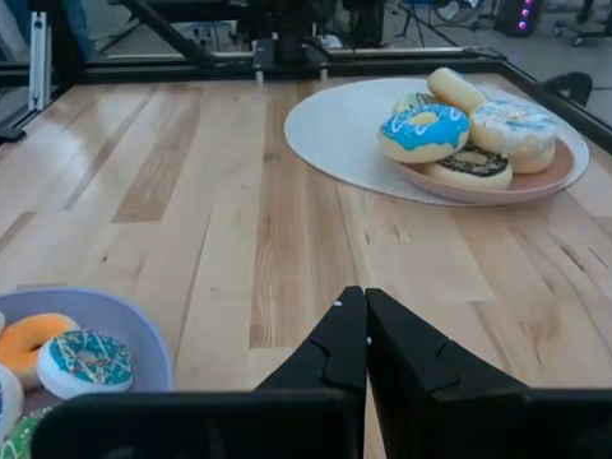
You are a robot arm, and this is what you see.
[request] I need to know: is the point at (228, 93) nearer the camera than the point at (604, 318) is?
[reply] No.
[request] How far is the point at (182, 347) from where the picture was taken, in centimeters?
[reply] Looks like 26.8 cm.
[request] What's the depth of the point at (270, 186) in this frame, in centimeters?
[reply] I'd estimate 42.0 cm.
[request] Okay, the point at (392, 283) versus the point at (409, 170): which one's closer to the camera?
[reply] The point at (392, 283) is closest.
[request] The point at (527, 190) is how far from the camera, in centimeters?
[reply] Its depth is about 35.4 cm.
[request] Please estimate how far the point at (270, 186) lies from the point at (228, 93). Use centimeters.
[reply] I'd say 29.1 cm.
